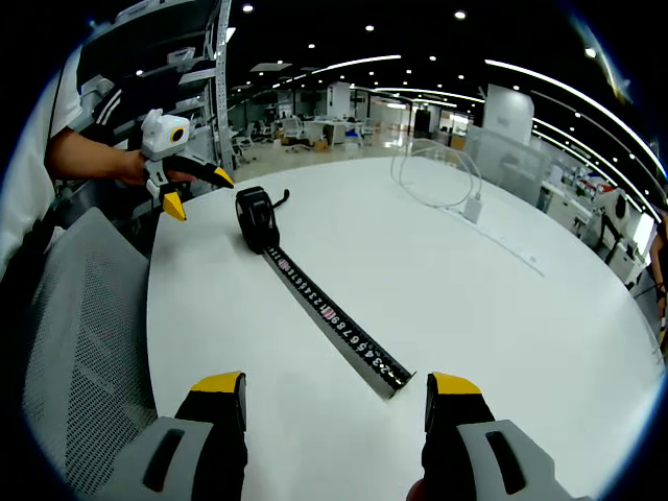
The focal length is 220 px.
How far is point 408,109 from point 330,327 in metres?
6.489

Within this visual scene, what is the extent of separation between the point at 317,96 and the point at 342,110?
0.828 metres

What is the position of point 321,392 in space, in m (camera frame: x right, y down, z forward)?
(-0.013, 0.107, 0.163)

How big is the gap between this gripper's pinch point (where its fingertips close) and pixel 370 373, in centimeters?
6.3

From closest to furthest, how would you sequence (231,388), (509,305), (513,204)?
(231,388), (509,305), (513,204)

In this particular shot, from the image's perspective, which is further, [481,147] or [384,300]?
[481,147]

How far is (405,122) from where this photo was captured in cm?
481.5

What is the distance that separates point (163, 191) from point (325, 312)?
0.909ft

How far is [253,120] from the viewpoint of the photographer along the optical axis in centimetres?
447.8

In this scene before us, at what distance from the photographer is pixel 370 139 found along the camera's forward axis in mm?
4472

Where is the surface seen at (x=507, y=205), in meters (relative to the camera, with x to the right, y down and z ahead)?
(0.540, -0.191, 0.528)

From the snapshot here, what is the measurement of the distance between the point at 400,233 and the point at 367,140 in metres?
5.015

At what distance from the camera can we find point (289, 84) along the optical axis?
4.278m

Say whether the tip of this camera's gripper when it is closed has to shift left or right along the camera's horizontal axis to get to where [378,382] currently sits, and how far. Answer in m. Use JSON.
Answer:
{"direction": "right", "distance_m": 0.032}

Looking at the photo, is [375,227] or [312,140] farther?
[312,140]

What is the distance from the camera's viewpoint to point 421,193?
50.8 cm

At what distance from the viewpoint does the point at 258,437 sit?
127 millimetres

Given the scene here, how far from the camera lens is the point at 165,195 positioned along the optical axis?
225 mm

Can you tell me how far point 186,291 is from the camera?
24.8cm

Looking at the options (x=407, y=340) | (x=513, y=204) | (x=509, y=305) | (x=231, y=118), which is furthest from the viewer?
(x=231, y=118)

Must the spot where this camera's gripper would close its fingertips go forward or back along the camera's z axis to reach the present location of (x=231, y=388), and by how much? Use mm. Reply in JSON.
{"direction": "back", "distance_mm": 46}

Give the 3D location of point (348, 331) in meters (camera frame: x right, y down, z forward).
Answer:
(0.010, 0.063, 0.203)

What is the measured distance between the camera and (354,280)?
26.9 centimetres

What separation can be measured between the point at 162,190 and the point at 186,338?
0.205 meters

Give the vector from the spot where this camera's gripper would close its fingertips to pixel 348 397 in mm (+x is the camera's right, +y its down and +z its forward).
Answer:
(5, 48, 35)

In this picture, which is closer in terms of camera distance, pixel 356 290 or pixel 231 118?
pixel 356 290
